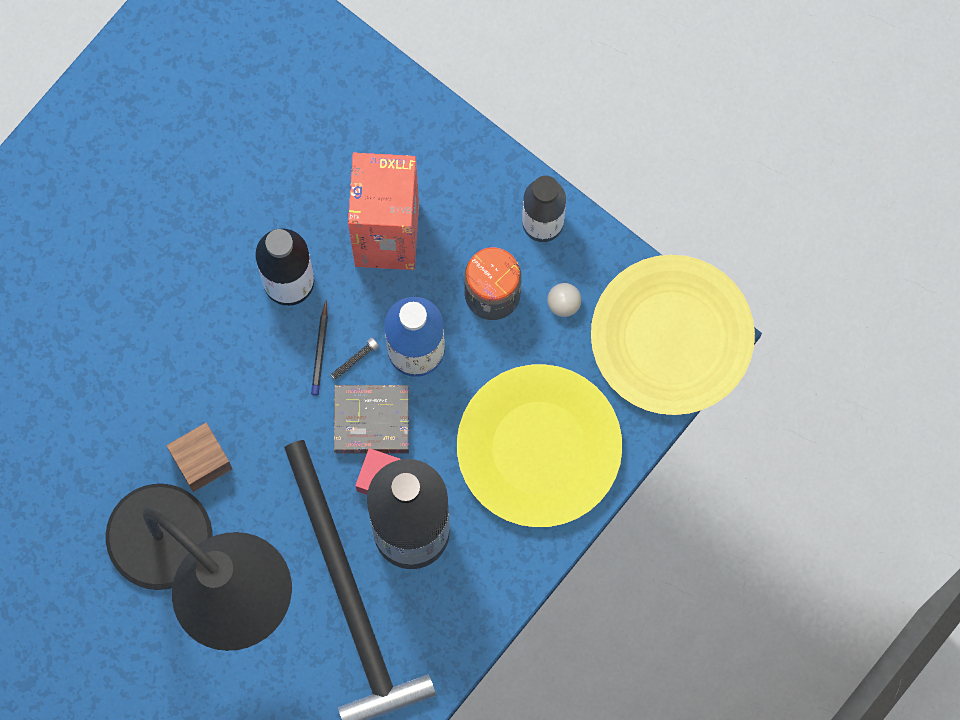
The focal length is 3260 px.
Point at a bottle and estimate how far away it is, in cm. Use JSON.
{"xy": [543, 209], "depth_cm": 371.1}
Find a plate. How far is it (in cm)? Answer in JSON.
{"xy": [672, 334], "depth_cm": 380.8}
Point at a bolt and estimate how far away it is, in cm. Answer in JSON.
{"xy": [355, 358], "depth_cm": 379.4}
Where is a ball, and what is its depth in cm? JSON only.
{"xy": [564, 300], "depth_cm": 378.0}
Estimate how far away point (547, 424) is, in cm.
378.6
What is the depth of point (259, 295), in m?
3.821
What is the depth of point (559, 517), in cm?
374.9
